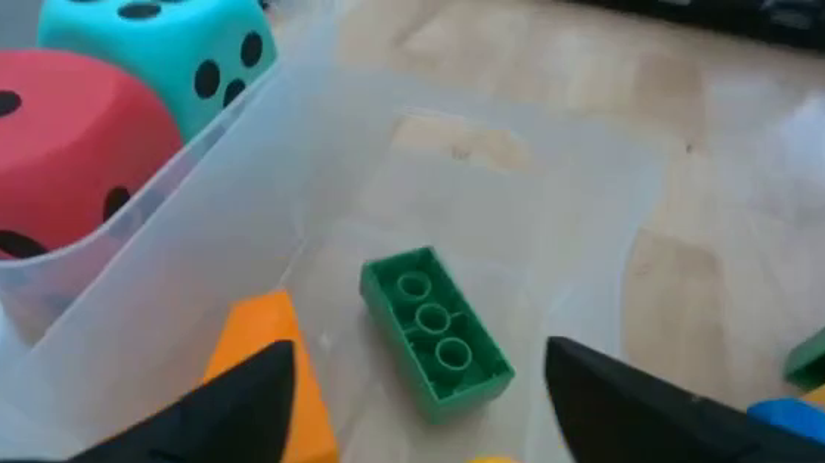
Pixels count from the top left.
- If a level laser beam moves upward across the image from its bottom, which of the red die @ (39, 133) or the green block @ (455, 369) does it cross first?
- The green block
- After turning this image a quarter turn counterclockwise, is the cyan die @ (194, 44) above or below the green block @ (455, 369)?
- Below
- If the red die @ (39, 133) and the orange block @ (261, 317) were packed in a box in reverse order from how the photo shows them, which side would the red die @ (39, 133) be on, left or right?
- Right
- If this photo were cut into a left photo and a right photo, which one, left or right, would the orange block @ (261, 317) mostly fit into?
- Left
- Treating the picture as a map oriented with south at the top, which is further south: the cyan die @ (194, 44) or the orange block @ (261, 317)?
- The cyan die
- Which side of the photo is the cyan die @ (194, 44) on, right or left?
- Left
